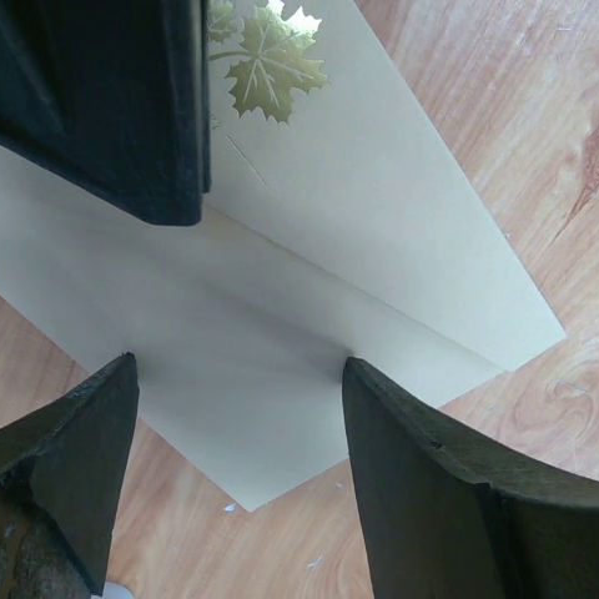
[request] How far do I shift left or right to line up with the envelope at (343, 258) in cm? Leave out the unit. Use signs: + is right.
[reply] +2.6
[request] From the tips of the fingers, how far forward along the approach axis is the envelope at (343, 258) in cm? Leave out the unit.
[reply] 1.3
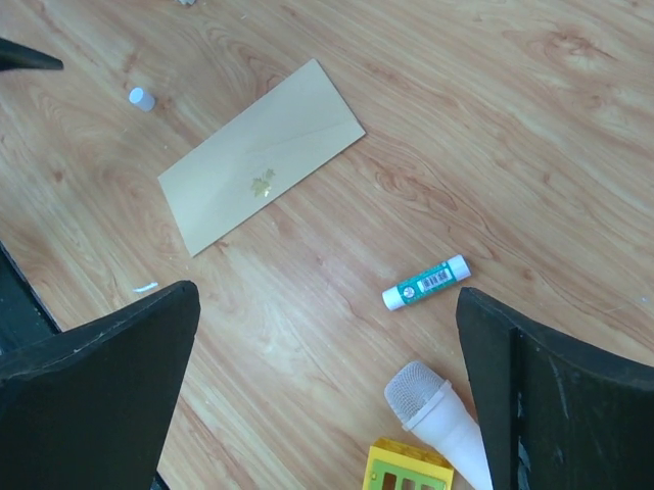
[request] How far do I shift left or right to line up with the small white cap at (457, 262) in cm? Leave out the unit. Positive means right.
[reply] +9.9
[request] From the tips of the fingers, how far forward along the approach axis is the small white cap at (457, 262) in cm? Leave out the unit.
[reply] 13.5
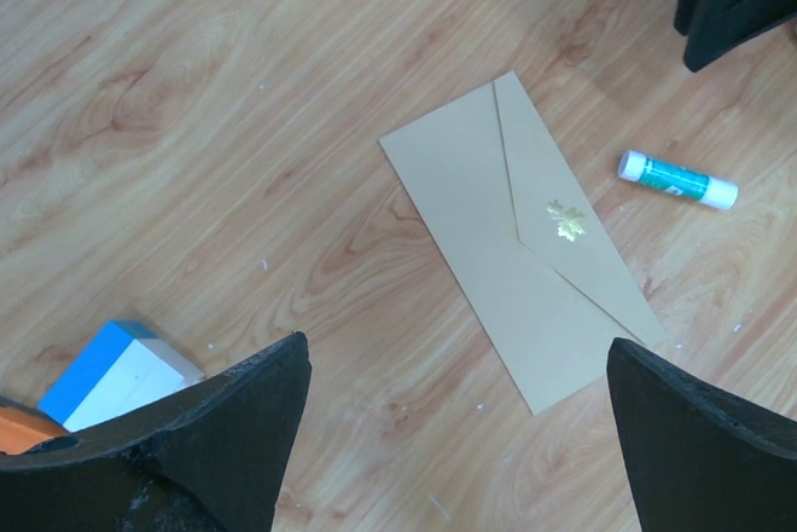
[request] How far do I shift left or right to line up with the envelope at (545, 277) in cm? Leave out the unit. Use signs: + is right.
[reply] +5.8
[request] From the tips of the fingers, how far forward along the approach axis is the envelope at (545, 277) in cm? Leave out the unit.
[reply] 15.5
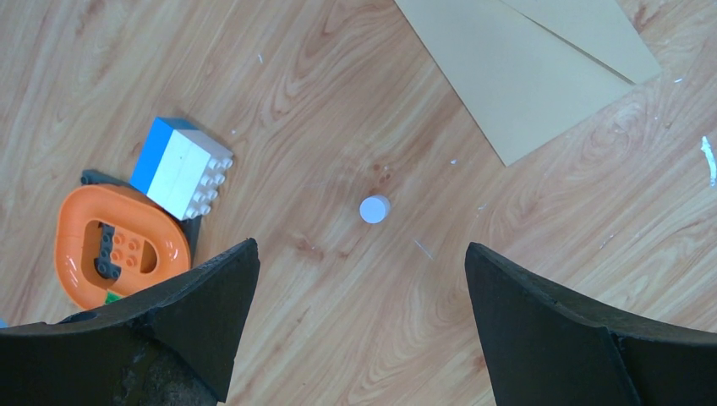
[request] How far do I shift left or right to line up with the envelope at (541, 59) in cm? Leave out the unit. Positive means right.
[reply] +12.0
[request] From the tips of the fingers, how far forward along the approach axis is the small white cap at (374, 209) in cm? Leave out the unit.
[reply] 8.8
